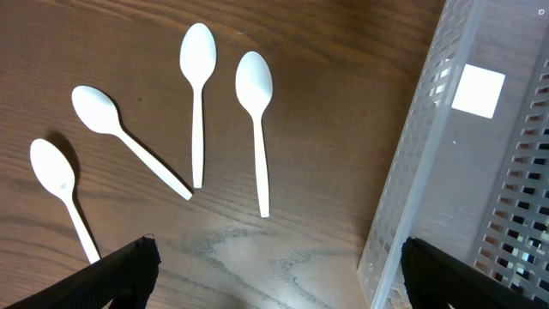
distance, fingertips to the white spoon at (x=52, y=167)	29.9 cm
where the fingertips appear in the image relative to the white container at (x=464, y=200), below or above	below
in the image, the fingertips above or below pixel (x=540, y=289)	above
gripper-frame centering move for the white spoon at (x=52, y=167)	23.1 cm to the left; 6.5 cm down
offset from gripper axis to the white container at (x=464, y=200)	19.0 cm to the right; 9.2 cm down
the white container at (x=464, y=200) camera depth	28.0 cm
